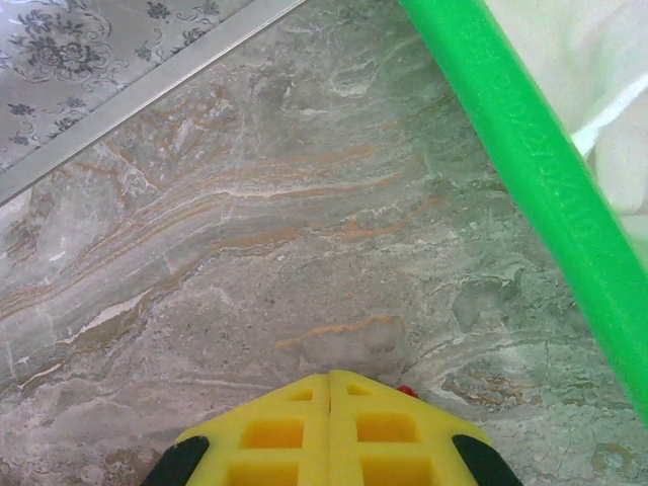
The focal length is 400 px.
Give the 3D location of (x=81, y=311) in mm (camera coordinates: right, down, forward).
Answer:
(-153, 42, 245)

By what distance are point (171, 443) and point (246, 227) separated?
127 mm

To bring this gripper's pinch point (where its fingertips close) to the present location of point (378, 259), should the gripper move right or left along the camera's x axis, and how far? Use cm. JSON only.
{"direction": "right", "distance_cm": 2.5}

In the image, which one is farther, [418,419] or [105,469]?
[105,469]

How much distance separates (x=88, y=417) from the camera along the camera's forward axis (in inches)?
9.26

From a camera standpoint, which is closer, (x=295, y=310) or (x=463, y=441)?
(x=463, y=441)

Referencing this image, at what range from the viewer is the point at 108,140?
25.5cm

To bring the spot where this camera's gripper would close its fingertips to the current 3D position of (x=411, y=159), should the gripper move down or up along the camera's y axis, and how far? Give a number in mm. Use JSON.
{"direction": "up", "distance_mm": 77}

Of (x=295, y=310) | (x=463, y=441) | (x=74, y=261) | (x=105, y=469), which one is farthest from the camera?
(x=74, y=261)

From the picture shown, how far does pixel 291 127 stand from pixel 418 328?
0.126m

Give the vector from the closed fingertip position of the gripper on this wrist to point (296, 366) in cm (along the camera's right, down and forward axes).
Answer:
(-1.6, 2.7, 10.8)

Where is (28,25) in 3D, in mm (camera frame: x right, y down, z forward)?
(-161, -118, 213)

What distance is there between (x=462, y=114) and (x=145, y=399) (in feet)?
0.756

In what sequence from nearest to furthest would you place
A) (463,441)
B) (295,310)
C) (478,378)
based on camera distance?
1. (463,441)
2. (478,378)
3. (295,310)

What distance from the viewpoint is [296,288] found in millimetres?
206

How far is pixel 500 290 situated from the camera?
0.178 metres

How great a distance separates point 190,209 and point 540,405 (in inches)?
7.98

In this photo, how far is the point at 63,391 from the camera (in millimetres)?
243

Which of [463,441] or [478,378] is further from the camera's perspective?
[478,378]

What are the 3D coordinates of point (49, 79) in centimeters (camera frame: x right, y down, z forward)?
(-17.4, -10.3, 24.6)

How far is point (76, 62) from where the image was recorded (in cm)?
24.3

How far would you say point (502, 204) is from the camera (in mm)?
182

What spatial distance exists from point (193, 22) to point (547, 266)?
0.247m

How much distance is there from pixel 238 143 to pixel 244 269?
0.238ft

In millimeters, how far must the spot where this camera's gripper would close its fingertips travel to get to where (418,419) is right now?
30

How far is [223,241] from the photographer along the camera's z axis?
8.73 inches

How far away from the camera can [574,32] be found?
0.175 meters
